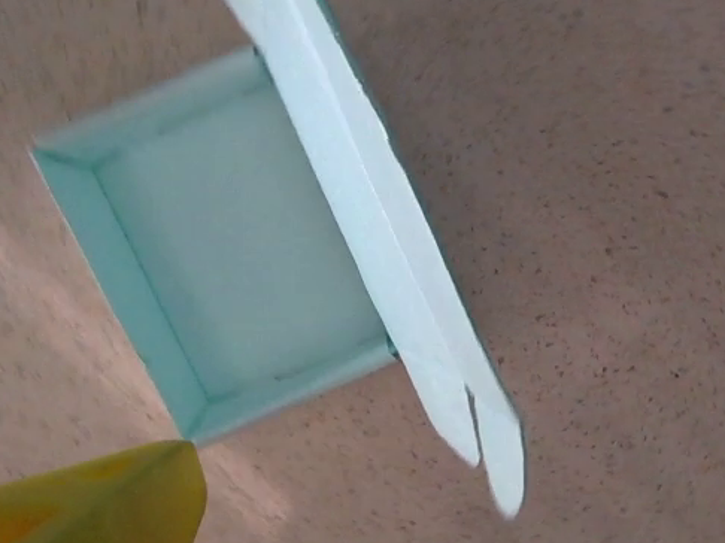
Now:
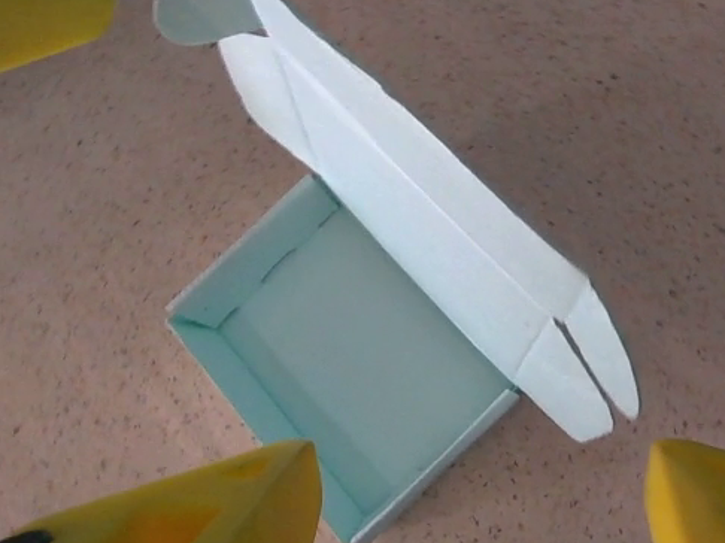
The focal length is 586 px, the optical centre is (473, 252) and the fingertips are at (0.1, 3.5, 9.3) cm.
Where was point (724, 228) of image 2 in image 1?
[661, 191]
